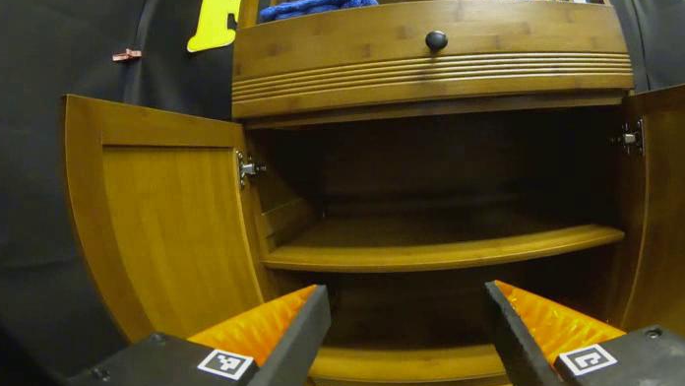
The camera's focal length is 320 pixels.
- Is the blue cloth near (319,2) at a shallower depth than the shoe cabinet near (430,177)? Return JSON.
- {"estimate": true}
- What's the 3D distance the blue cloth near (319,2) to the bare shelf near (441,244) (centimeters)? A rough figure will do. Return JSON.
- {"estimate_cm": 46}
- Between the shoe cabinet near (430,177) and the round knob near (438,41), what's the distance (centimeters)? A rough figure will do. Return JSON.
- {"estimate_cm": 44}
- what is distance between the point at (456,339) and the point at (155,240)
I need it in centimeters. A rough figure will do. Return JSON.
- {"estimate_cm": 59}
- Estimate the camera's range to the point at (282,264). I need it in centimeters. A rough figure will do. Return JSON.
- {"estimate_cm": 45}
